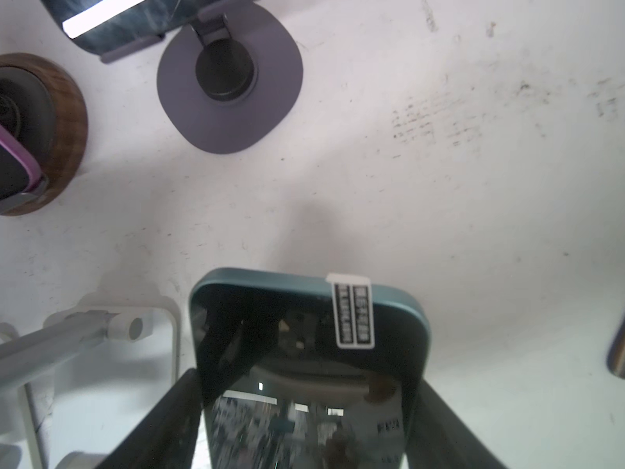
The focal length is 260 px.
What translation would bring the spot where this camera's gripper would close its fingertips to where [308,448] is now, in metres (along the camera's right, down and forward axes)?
(0.003, 0.012, -0.013)

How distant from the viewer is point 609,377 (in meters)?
0.131

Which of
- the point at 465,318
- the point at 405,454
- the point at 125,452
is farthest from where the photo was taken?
the point at 465,318

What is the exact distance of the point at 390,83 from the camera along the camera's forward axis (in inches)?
5.69

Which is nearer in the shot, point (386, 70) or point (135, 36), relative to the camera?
point (135, 36)

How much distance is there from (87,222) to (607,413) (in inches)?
11.15

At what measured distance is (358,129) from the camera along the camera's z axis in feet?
0.472

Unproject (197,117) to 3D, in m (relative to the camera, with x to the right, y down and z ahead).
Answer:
(-0.067, -0.063, 0.149)

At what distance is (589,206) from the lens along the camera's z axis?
0.135 metres

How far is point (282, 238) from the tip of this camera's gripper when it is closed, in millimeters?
68

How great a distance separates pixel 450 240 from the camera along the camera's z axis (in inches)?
5.43

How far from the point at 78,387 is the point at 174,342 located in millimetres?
62

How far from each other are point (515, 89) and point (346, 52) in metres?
0.091

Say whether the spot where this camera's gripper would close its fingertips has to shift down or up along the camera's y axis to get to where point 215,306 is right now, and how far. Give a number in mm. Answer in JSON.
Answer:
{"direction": "up", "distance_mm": 31}

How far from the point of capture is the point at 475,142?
140 mm

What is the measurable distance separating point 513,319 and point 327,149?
0.123 m

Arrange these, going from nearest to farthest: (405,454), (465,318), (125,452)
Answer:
(125,452) < (405,454) < (465,318)

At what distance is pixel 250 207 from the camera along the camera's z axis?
14.4cm

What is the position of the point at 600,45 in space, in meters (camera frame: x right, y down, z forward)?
(0.148, -0.091, 0.140)

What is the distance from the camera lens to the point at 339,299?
0.070m

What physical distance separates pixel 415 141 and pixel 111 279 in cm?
18.4

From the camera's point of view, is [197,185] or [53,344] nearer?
[53,344]

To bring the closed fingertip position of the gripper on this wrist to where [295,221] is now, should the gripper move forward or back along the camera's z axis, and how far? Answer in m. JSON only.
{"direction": "forward", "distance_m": 0.048}

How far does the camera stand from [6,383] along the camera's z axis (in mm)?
82

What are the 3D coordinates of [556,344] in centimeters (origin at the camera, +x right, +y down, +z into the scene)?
(11.8, 5.0, 13.3)

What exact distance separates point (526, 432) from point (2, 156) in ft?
0.876

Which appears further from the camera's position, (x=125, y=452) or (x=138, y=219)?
(x=138, y=219)
